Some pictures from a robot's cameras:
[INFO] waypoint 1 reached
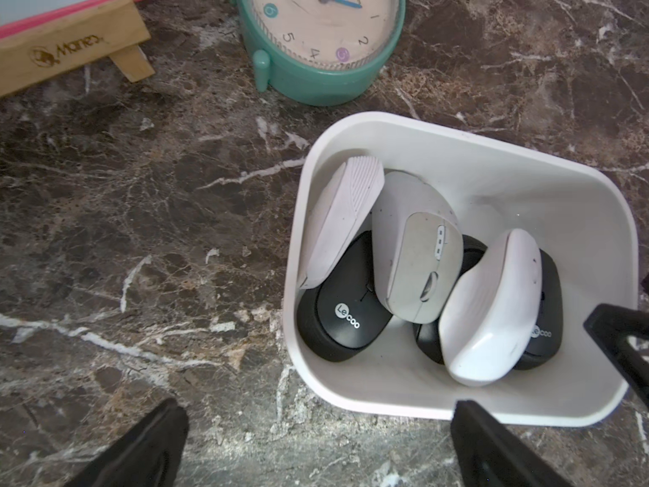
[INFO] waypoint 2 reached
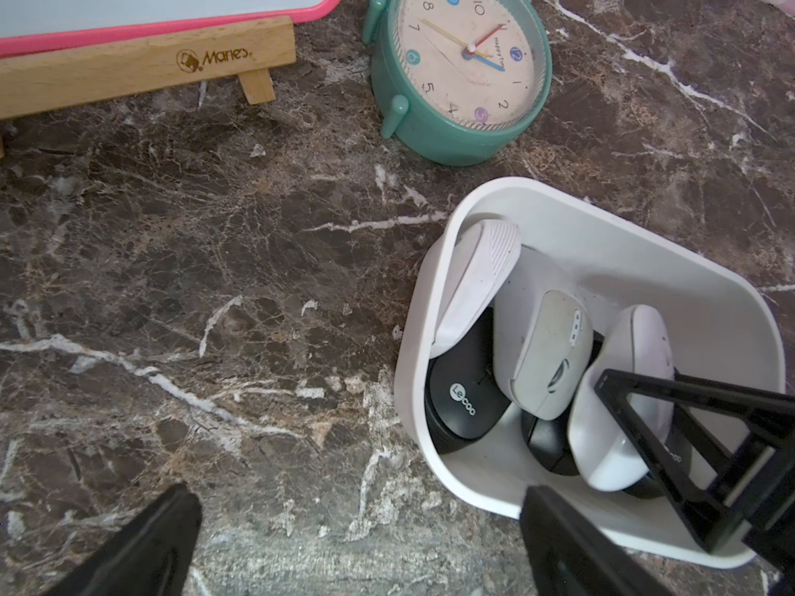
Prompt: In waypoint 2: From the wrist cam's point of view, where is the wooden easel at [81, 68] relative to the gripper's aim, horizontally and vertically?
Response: Shift it 12.5 centimeters to the left and 10.8 centimeters up.

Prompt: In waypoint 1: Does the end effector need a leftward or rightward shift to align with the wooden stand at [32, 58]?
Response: I'm going with left.

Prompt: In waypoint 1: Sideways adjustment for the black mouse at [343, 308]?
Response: Just about 1.7 centimeters to the right.

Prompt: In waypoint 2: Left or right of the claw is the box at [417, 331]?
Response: I'm going with right.

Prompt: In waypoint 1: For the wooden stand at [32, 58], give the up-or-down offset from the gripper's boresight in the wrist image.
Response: 10.7 centimeters up.

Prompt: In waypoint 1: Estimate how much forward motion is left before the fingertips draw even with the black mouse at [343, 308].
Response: Roughly 9.4 centimeters ahead of the tips.

